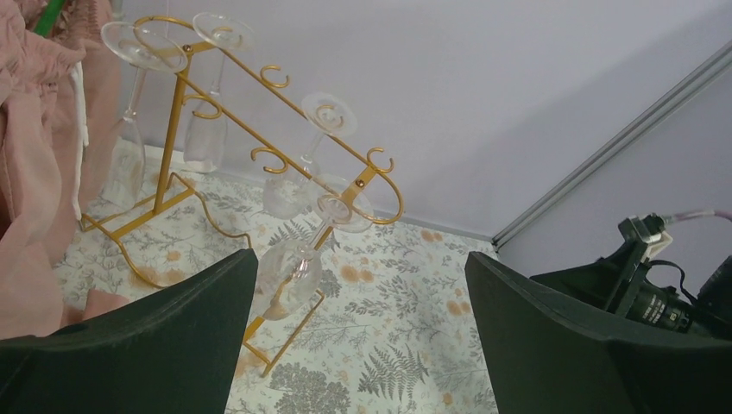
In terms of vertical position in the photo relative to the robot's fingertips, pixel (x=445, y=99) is further up.
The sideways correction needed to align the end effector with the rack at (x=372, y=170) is 7 millimeters right.
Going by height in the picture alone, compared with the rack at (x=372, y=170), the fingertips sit lower.
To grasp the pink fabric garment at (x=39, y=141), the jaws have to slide left.
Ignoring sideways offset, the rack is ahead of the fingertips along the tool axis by 214 millimeters.
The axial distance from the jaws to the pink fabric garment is 73 millimeters.
